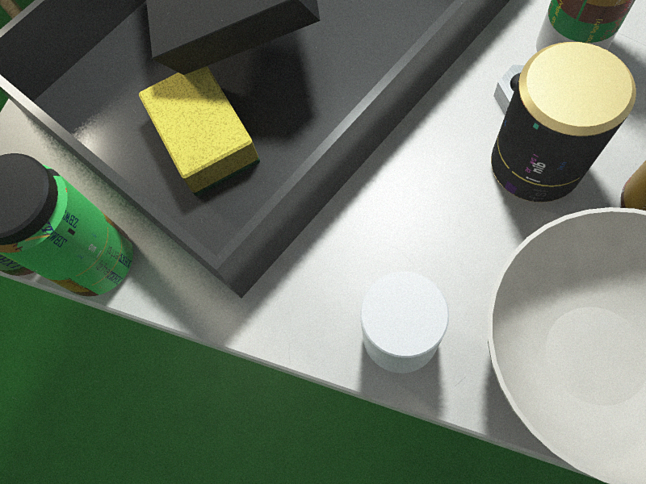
Query: Estimate how far from the lens the sponge at (199, 129) is.
Result: around 46.6 cm
Query: Please report the distance between the lens and the cylinder at (403, 321).
Result: around 36.0 cm
Query: Looking at this photo, what's the depth of the can at (560, 119)?
Result: around 35.9 cm
Query: For this photo, is the spot at pixel (283, 230) or the spot at pixel (41, 354) closer to the camera?
Result: the spot at pixel (283, 230)
Query: If I'm looking through this camera, how far away is the spot at pixel (441, 110)?
Result: around 49.7 cm
